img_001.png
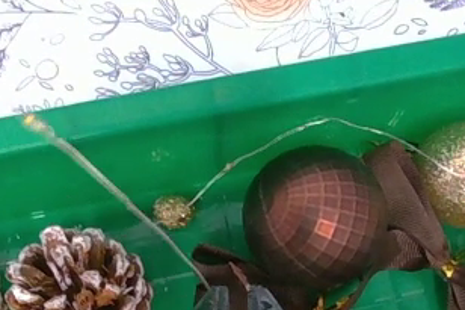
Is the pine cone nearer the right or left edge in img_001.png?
left
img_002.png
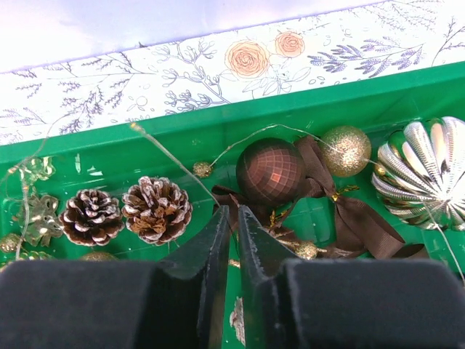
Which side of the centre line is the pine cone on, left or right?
left
